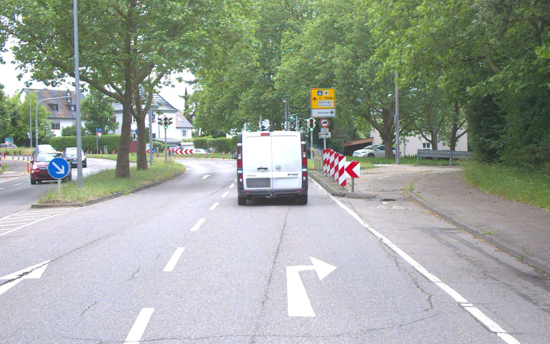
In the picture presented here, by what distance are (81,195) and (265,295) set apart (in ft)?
59.4

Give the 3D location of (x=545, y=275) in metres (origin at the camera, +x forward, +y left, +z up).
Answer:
(12.19, -3.35, -1.27)

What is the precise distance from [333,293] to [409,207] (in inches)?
581

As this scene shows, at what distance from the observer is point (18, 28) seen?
3890 cm

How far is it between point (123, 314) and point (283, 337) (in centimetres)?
193

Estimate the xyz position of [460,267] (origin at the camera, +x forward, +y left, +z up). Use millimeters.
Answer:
(12908, -2433, -1242)

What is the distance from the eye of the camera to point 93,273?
12.3m

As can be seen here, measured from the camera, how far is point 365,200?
89.7 feet

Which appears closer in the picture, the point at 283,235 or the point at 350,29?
the point at 283,235

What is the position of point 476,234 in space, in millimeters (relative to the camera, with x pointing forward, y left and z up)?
(17792, -3627, -1109)

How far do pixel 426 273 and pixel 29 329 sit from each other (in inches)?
216

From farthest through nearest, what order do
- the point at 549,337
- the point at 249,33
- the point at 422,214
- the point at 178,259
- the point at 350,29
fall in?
the point at 350,29 > the point at 249,33 > the point at 422,214 > the point at 178,259 > the point at 549,337

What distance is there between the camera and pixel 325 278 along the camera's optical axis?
11621mm

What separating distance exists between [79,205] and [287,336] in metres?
19.6

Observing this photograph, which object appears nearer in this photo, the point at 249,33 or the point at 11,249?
the point at 11,249

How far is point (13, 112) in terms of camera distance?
2929 inches

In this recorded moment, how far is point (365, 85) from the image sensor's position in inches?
3009

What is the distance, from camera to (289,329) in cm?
846

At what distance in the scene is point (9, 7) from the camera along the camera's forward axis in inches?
1472

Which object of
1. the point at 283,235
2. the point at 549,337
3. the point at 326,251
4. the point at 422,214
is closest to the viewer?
the point at 549,337

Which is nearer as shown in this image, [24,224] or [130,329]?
[130,329]

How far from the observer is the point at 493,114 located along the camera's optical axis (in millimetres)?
45173

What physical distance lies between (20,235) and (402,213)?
8995mm
